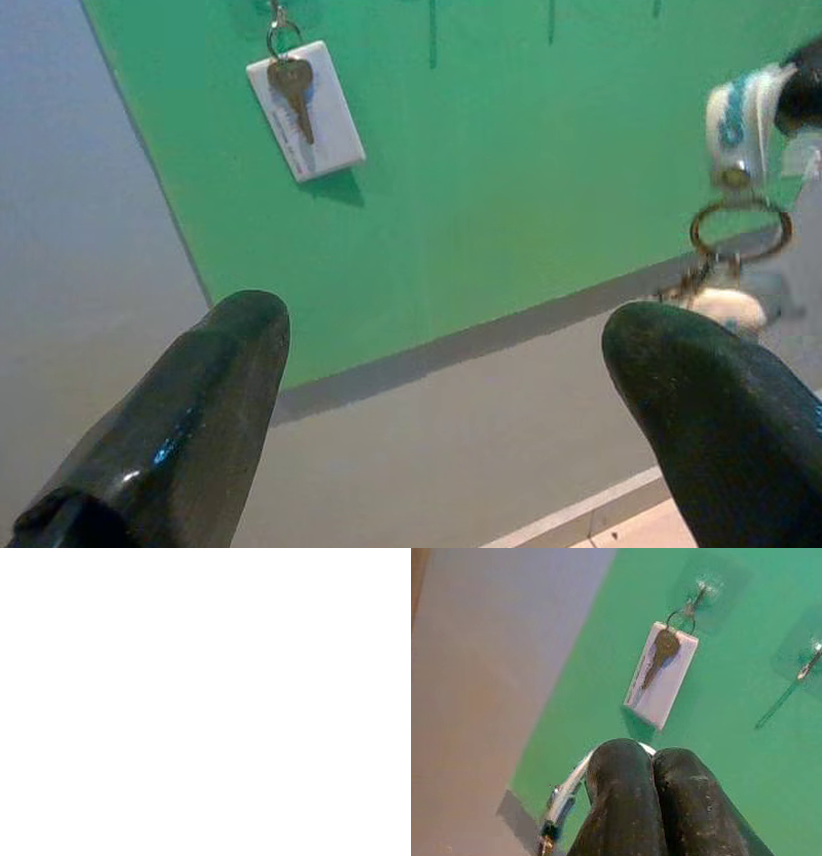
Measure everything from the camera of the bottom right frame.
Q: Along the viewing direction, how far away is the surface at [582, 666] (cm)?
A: Estimated at 40.4 cm.
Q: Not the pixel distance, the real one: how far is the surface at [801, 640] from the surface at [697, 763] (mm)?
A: About 248 mm.
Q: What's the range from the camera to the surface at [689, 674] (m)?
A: Somewhere near 0.342 m.
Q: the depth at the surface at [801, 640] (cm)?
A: About 29.8 cm.
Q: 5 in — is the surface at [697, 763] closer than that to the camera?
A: yes
